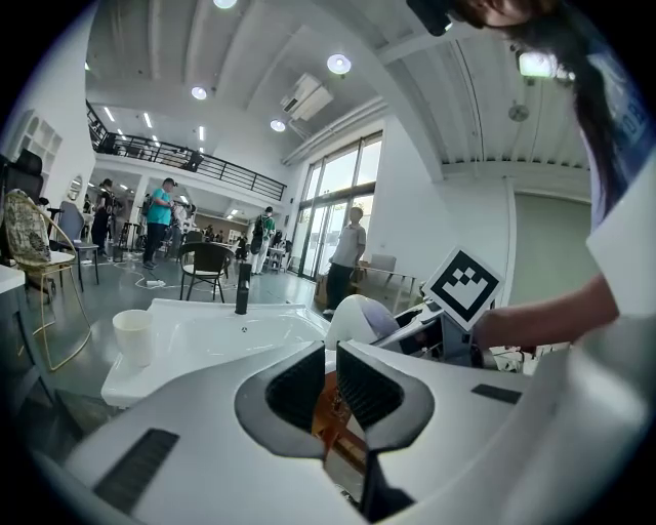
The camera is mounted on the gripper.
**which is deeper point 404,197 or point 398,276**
Point 404,197.

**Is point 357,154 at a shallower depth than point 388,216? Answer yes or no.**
No.

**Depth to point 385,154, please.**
~280 cm.

